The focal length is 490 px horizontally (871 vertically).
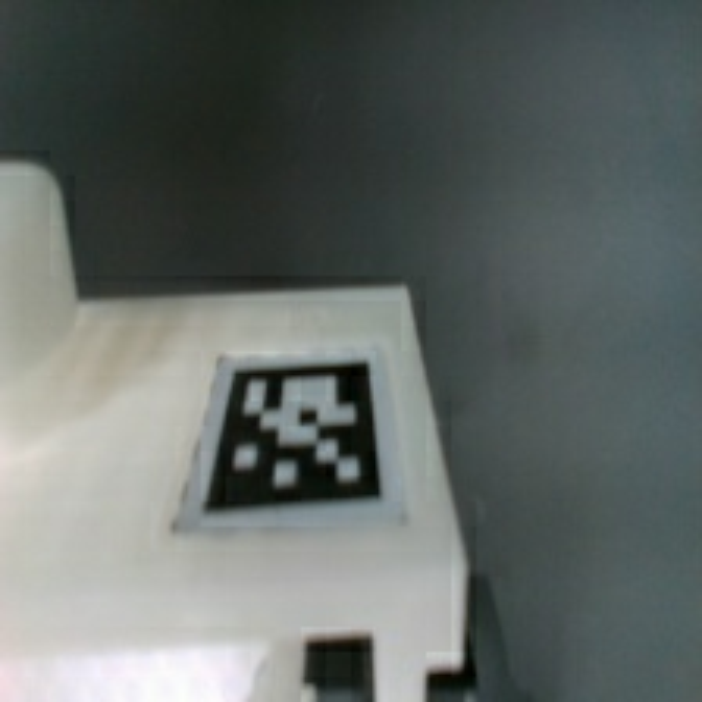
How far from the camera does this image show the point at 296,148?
5.62 inches

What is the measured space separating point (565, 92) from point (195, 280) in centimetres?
11.3

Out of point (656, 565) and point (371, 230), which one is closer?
point (371, 230)

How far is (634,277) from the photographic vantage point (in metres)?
0.156

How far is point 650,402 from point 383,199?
100mm

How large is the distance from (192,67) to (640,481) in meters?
0.167

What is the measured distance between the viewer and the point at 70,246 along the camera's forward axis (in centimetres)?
14.8

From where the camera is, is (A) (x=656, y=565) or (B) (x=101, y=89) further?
(A) (x=656, y=565)

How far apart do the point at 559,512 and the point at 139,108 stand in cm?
15.6

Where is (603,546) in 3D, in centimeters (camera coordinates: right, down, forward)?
(9.1, 4.2, 18.3)

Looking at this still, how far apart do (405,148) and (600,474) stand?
0.318 ft

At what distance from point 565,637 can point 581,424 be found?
5.5 cm

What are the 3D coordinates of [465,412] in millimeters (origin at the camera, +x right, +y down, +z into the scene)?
(37, 13, 167)

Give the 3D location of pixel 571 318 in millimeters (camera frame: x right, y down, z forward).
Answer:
(69, -5, 159)

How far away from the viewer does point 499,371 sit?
163 mm

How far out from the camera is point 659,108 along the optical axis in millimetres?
143

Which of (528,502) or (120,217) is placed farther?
(528,502)

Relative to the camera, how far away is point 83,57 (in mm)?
135

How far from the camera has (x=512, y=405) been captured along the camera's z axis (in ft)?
0.547

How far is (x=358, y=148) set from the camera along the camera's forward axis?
0.143 meters

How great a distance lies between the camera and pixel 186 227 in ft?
0.485
